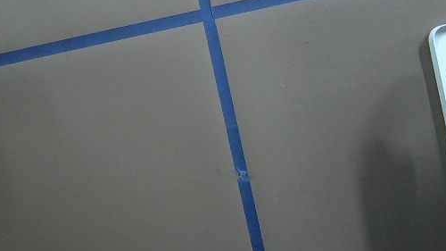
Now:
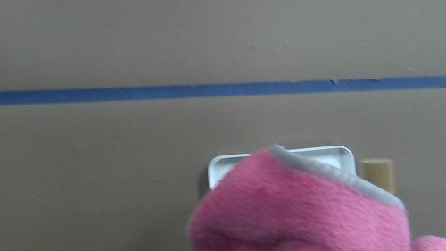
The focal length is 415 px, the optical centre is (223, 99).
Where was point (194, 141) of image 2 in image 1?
[410, 16]
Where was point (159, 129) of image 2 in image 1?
[377, 10]
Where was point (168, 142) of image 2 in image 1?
[387, 21]
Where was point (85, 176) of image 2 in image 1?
[321, 62]
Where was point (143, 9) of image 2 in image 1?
out of view
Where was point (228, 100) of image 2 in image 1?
out of view
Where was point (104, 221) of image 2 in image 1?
[344, 97]
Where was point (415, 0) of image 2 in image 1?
out of view
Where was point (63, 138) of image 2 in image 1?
[297, 32]
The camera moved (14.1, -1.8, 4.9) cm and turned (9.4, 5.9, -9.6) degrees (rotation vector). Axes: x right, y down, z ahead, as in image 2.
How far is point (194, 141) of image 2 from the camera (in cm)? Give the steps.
Match in image 1: (410, 16)
Lens distortion: small
With the camera's turn undone = (410, 16) rotated by (-9.4, -5.9, 9.6) degrees = (364, 114)
Shift in x = 364 - 194 = 170 px
Pixels from centre = 364 - 223 = 141 px
Depth = (focal length * move right - pixels from centre * move ahead) / shift = (415 * 14.1 - 141 * 4.9) / 170 = (5851.5 - 690.9) / 170 = 5160.6 / 170 = 30.4 cm
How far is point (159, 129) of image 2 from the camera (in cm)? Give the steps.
Match in image 1: (377, 10)
Lens distortion: small
With the camera's turn undone = (377, 10) rotated by (-9.4, -5.9, 9.6) degrees = (334, 103)
Shift in x = 334 - 159 = 175 px
Pixels from centre = 334 - 223 = 111 px
Depth = (focal length * move right - pixels from centre * move ahead) / shift = (415 * 14.1 - 111 * 4.9) / 175 = (5851.5 - 543.9) / 175 = 5307.6 / 175 = 30.3 cm
